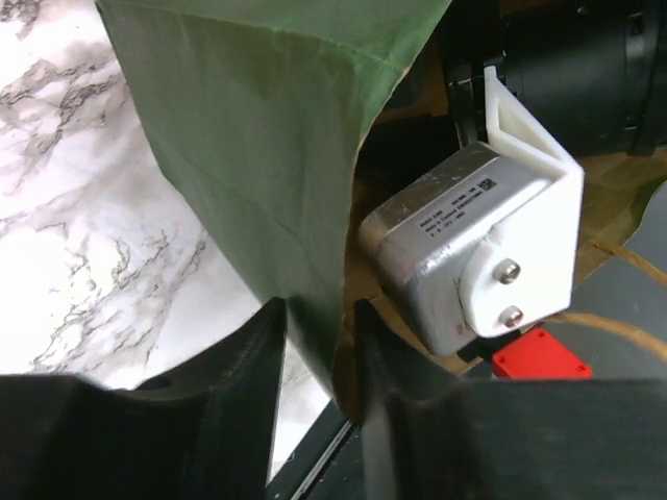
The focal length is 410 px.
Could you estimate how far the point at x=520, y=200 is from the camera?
3.4 inches.
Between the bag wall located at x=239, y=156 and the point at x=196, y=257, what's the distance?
8.0 inches.
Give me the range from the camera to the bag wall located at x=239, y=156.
5.4 inches.
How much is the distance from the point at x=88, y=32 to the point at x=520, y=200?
13.5 inches.
